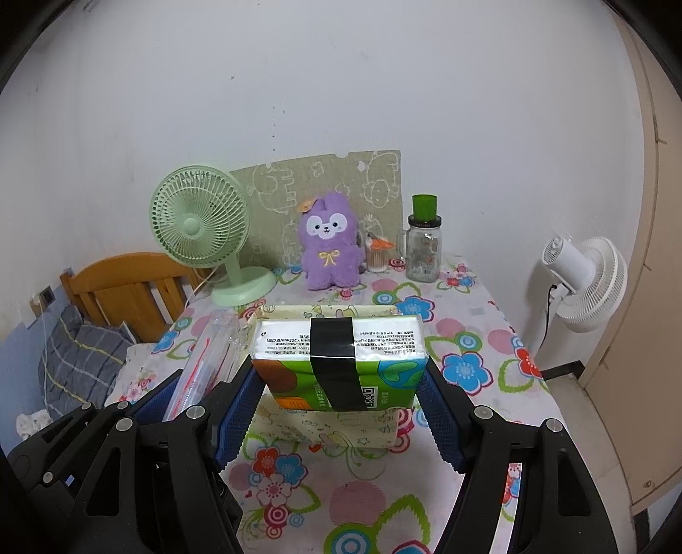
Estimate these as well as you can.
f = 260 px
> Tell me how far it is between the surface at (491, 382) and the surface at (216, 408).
0.358 metres.
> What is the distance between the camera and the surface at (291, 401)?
0.123 metres.
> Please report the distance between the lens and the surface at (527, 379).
0.296 metres.
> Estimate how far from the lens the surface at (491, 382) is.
0.310 metres.
